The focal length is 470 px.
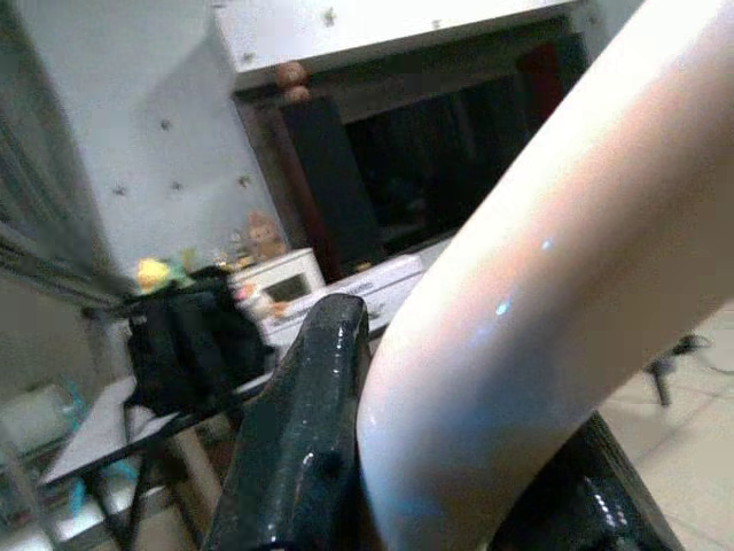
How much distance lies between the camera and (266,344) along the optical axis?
1.03 metres

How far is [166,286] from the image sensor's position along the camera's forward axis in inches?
36.18

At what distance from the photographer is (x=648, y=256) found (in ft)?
0.19

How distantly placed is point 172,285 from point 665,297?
95.8 centimetres

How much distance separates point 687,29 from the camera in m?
0.06

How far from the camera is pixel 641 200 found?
0.180 ft

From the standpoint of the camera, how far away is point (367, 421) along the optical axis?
0.06 metres

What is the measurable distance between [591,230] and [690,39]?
0.03 m

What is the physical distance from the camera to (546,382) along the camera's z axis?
66 mm

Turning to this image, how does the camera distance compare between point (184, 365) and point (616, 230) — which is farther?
point (184, 365)

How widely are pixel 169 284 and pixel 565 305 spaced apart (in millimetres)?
962

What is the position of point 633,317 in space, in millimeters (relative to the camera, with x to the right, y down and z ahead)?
(35, 6, 61)

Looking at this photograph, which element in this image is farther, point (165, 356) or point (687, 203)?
point (165, 356)

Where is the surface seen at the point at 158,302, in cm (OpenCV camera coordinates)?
(-39.3, 6.2, 87.1)

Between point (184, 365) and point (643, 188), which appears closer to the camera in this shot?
point (643, 188)

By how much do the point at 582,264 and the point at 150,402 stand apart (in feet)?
3.44

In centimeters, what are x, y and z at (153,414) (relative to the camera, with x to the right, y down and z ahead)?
(-45.2, 30.6, 97.4)

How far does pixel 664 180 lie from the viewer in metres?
0.05

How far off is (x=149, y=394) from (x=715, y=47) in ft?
3.48

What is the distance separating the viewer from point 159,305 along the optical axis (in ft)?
2.86
